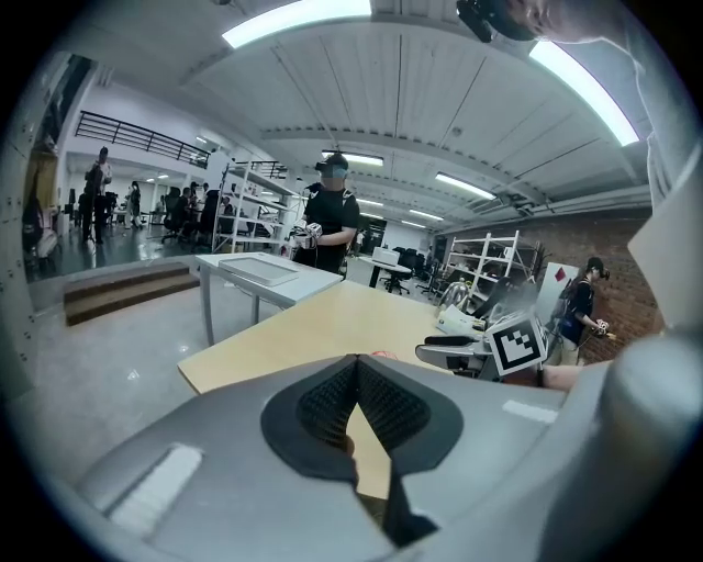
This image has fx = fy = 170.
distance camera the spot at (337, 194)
120.4 cm
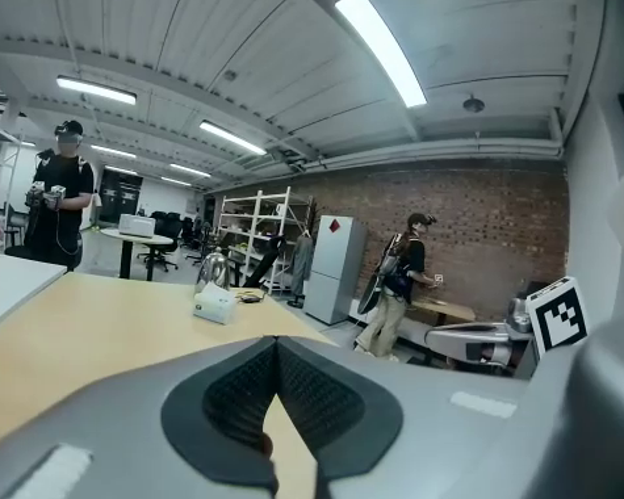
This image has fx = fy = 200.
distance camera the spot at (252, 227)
397.7 cm
